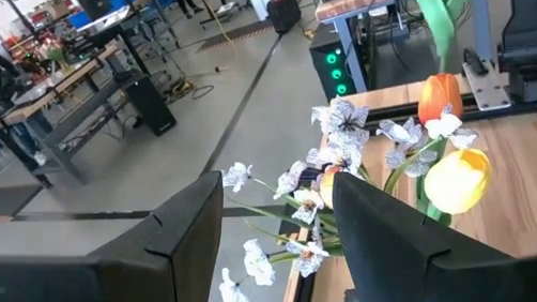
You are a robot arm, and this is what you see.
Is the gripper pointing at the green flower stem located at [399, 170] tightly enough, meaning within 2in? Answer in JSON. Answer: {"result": false}
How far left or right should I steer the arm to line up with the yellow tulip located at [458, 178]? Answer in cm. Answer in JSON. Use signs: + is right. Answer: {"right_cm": 12.1}
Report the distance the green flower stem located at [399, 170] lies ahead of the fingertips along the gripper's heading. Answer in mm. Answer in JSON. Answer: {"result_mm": 145}
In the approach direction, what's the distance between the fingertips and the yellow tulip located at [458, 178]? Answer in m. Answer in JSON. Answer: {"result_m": 0.098}
